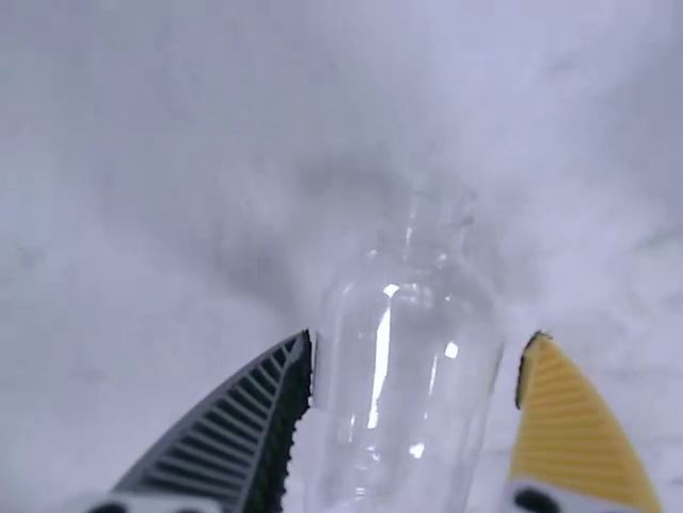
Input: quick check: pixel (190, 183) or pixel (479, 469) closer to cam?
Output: Pixel (190, 183)
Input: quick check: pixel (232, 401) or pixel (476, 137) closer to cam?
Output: Pixel (232, 401)
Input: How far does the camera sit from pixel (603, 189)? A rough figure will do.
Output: ~5 inches
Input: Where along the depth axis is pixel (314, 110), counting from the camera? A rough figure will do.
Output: ~5 inches
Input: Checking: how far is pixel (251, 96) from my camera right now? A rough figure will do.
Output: ~4 inches
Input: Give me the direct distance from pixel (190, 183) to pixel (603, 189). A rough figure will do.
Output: ~4 inches
